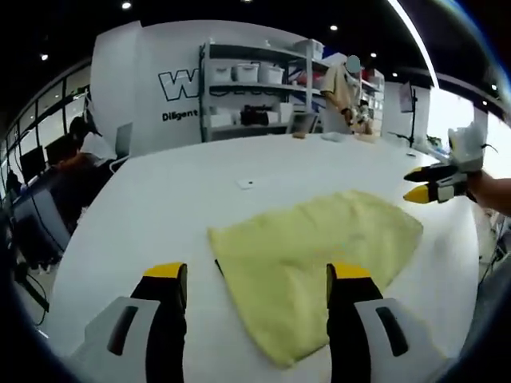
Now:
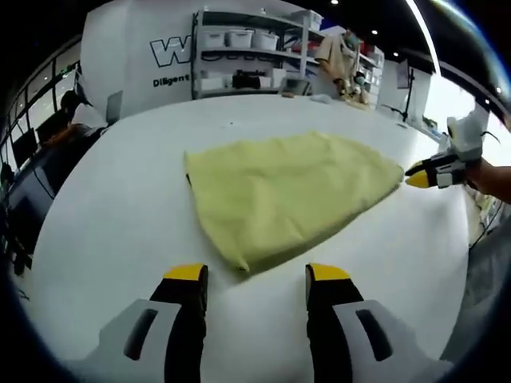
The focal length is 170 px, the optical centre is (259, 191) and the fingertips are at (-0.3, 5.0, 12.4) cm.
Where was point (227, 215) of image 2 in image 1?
[270, 317]
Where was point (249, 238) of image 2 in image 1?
[294, 339]
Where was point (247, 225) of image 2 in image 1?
[290, 327]
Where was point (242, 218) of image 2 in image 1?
[285, 322]
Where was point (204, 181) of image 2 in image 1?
[237, 273]
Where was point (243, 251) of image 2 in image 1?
[291, 353]
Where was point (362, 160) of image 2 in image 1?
[386, 222]
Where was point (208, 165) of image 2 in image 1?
[238, 250]
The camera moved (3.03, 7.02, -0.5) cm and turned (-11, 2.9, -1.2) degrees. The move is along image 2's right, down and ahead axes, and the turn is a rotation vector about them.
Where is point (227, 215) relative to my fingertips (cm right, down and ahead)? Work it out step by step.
Same point in image 1: (270, 317)
Lens distortion: too large to triangulate
Depth by eye ≈ 15.5 cm
Right of the camera = (x - centre x) × depth / focal length = (227 - 259) × 15.5 / 170 = -2.9 cm
Down from the camera = (y - centre y) × depth / focal length = (215 - 191) × 15.5 / 170 = 2.2 cm
Offset = (right, down, depth) - fingertips = (-2.9, 2.2, 15.5) - (-0.3, 5.0, 12.4) = (-2.6, -2.8, 3.1) cm
Between the fingers? no
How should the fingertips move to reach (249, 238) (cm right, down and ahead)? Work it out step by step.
Same point in image 1: (294, 339)
Lens distortion: too large to triangulate
Depth by eye ≈ 13.4 cm
Right of the camera = (x - centre x) × depth / focal length = (249 - 259) × 13.4 / 170 = -0.8 cm
Down from the camera = (y - centre y) × depth / focal length = (238 - 191) × 13.4 / 170 = 3.7 cm
Offset = (right, down, depth) - fingertips = (-0.8, 3.7, 13.4) - (-0.3, 5.0, 12.4) = (-0.5, -1.3, 1.0) cm
Between the fingers? maybe
